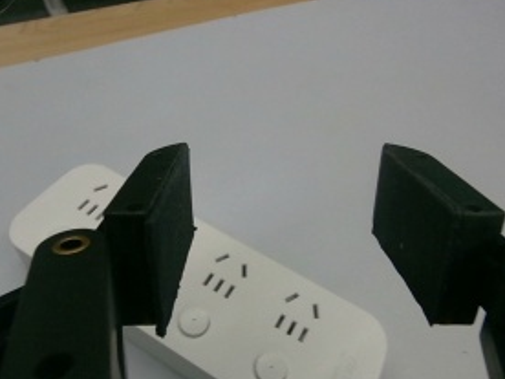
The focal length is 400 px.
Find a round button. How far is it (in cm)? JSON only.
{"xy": [271, 367], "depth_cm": 17.9}
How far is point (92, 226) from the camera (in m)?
0.214
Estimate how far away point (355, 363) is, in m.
0.186
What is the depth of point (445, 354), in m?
0.226
